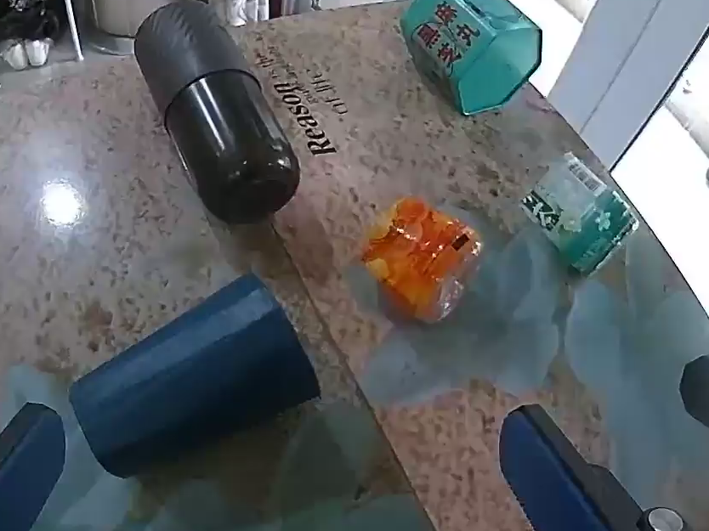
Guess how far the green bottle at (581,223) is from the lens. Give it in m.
0.333
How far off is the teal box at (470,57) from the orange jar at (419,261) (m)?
0.201
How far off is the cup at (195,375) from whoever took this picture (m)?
0.240
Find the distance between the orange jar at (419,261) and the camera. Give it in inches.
11.5
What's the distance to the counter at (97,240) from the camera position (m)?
0.348
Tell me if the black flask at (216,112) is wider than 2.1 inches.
Yes
